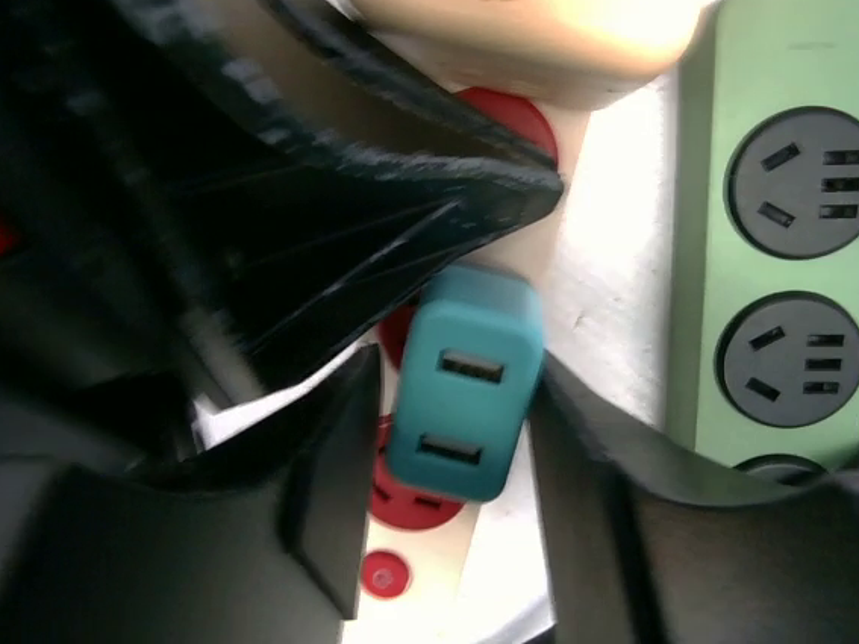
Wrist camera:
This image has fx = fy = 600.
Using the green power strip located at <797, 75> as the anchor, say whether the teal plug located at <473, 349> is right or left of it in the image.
left
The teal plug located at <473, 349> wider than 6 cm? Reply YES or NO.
NO
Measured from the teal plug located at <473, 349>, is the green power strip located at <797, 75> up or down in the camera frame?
up
